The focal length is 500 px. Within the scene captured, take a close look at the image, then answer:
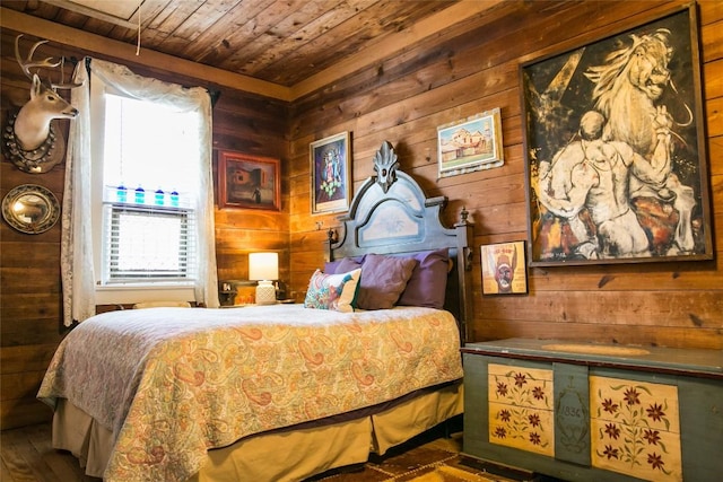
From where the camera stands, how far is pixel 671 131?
94.8 inches

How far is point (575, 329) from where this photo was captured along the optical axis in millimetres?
2732

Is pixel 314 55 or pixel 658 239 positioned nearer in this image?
pixel 658 239

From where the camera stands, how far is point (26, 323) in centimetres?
339

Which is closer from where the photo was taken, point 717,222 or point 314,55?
point 717,222

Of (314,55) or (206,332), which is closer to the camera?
(206,332)

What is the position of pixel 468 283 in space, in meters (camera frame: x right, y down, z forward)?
(0.68, 0.27, 3.20)

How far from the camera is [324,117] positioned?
455 centimetres

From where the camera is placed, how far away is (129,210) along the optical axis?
3930 millimetres

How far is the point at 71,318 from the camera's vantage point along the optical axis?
3504 millimetres

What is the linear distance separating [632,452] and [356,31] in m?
3.27

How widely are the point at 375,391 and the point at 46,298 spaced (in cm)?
250

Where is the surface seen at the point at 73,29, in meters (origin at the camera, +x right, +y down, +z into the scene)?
(-2.13, -1.57, 3.71)

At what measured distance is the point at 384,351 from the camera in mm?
2549

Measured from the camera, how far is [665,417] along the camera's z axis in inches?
75.9

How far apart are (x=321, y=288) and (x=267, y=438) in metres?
1.20

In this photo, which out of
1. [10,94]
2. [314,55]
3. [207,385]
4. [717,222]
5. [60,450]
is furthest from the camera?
[314,55]

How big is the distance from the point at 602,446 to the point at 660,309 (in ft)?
2.51

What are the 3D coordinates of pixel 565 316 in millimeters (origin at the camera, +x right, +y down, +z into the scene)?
(1135, 421, 2781)

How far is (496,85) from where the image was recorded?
3.17 m

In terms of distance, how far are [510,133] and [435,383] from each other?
5.15 ft

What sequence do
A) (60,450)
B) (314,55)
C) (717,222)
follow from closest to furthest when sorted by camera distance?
(717,222), (60,450), (314,55)

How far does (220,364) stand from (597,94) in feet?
7.63
